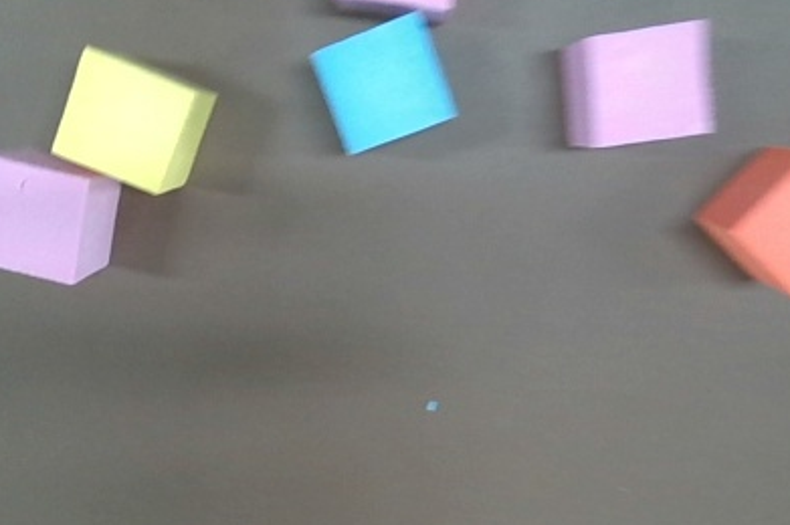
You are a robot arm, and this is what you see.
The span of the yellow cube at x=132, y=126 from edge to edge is 7.3cm.
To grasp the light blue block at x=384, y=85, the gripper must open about 6.3cm.
